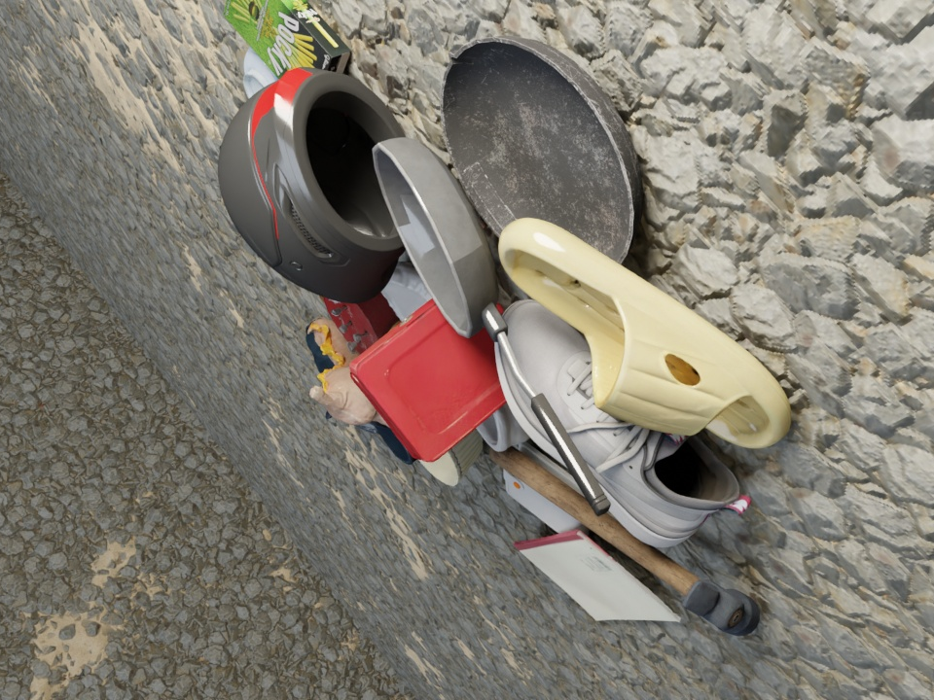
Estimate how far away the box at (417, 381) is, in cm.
88.2
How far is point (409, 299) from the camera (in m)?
0.951
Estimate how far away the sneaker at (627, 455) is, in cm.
76.4
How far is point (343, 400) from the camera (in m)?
1.302
